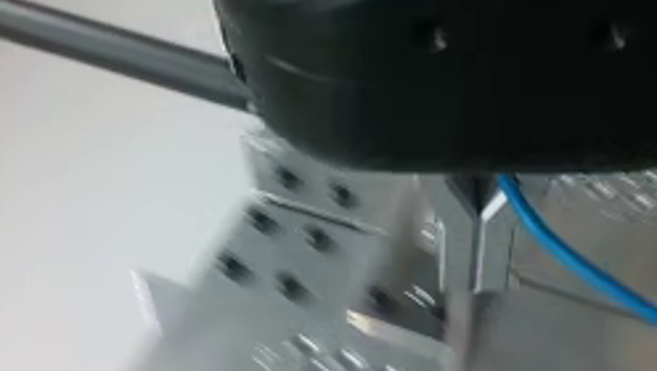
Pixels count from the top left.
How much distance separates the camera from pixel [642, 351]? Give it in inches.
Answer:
Pixel [642, 351] sits about 13.1 in away.
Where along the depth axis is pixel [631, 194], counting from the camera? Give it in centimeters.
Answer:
Somewhere near 39.5 cm.
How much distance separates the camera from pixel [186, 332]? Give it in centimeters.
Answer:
Depth: 35.3 cm.
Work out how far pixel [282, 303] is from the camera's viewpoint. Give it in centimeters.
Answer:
I'd estimate 36.1 cm.
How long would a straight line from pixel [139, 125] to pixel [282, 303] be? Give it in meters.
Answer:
It comes to 1.182 m.
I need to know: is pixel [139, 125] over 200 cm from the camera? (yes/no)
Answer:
No
